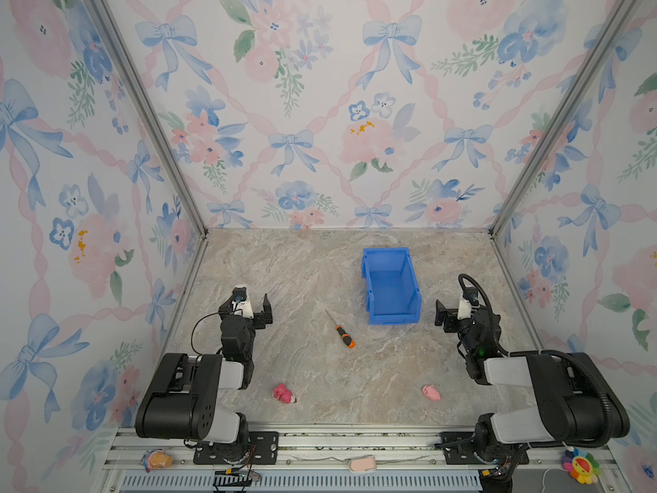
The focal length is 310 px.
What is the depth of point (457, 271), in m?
1.108
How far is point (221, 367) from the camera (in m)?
0.511
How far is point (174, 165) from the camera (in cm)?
100.7
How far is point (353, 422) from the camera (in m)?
0.800
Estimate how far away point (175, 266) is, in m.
1.085
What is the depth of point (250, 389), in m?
0.849
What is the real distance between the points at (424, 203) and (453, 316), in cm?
50.2
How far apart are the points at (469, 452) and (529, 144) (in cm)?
91.5
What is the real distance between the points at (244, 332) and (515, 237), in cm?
103.8
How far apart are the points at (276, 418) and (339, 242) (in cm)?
64.8
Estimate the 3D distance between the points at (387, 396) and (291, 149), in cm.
80.3
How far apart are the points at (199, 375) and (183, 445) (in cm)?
37.8
